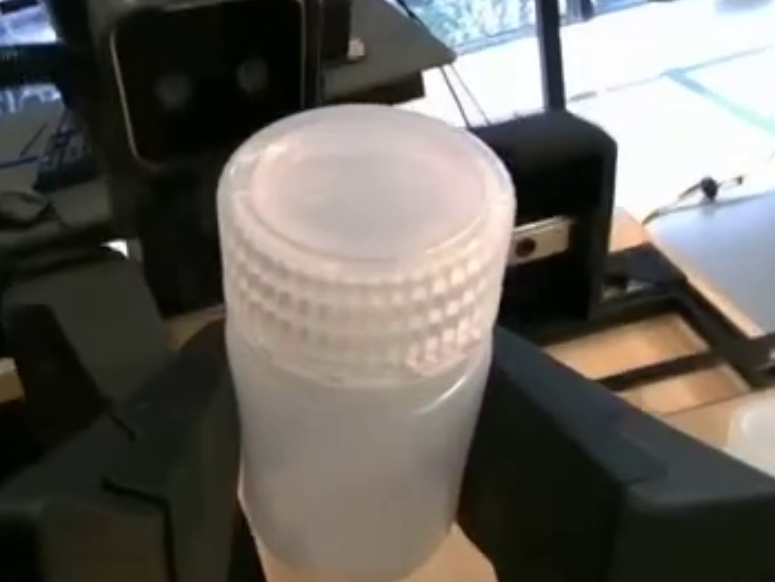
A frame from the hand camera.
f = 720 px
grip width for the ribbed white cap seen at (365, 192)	31mm
